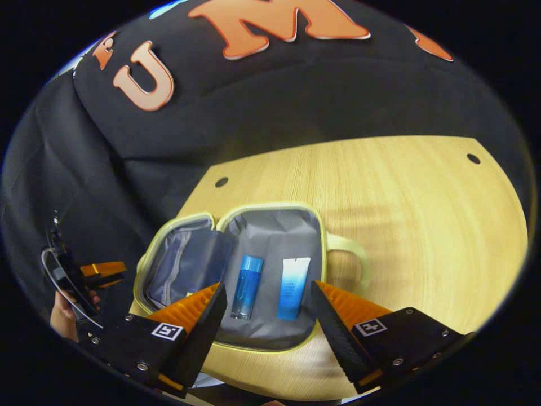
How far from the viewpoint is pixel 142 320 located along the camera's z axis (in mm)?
60

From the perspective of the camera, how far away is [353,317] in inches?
3.15

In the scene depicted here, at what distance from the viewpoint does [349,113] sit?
0.39m

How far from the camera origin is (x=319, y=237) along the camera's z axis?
0.31 metres

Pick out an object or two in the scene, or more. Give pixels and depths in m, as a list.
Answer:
- blue bottle [246, 278]: 0.288 m

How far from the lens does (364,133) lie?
1.439ft

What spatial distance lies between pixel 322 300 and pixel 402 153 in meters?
0.50

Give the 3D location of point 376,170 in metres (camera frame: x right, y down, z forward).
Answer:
(0.269, -0.095, 0.396)

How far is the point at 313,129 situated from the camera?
0.47 metres

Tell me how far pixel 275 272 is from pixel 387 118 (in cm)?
51.8

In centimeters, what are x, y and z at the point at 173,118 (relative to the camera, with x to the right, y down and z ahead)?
(-31.1, -31.3, 46.3)

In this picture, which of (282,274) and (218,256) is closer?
(282,274)

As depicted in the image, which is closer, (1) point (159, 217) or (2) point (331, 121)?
(2) point (331, 121)

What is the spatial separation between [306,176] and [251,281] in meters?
0.33

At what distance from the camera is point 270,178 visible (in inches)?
20.70

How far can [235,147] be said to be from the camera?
580 mm

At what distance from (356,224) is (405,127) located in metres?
0.37

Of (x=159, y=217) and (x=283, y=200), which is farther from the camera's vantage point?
(x=159, y=217)
